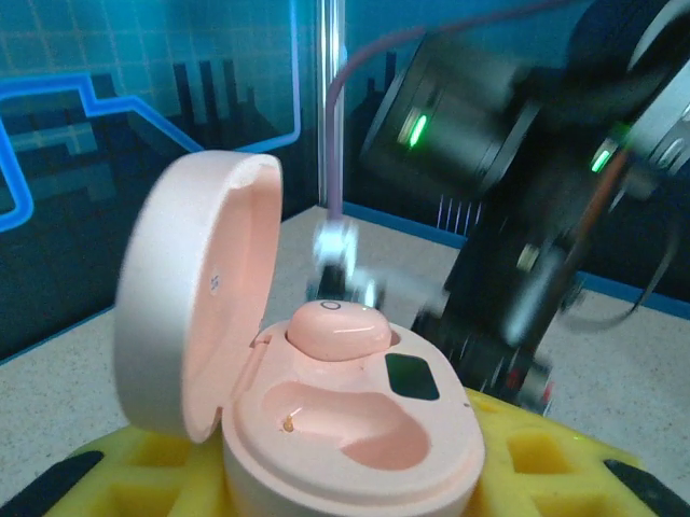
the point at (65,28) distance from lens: 46.1 cm
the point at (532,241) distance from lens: 19.4 cm
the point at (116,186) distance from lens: 56.1 cm
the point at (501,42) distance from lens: 62.7 cm
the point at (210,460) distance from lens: 5.7 cm
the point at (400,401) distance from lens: 6.2 cm
